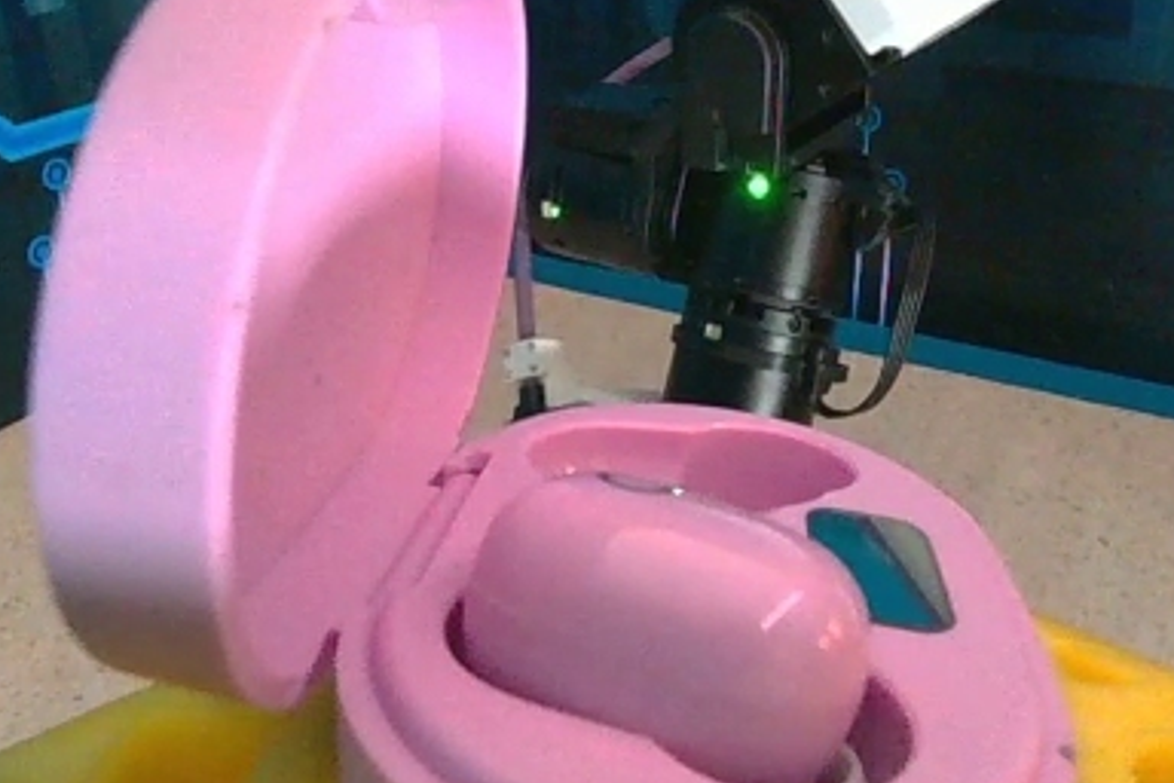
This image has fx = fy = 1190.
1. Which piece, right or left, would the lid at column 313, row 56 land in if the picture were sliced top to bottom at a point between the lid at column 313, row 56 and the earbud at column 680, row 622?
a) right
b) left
b)
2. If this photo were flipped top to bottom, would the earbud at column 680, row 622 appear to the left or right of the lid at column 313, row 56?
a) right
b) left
a)
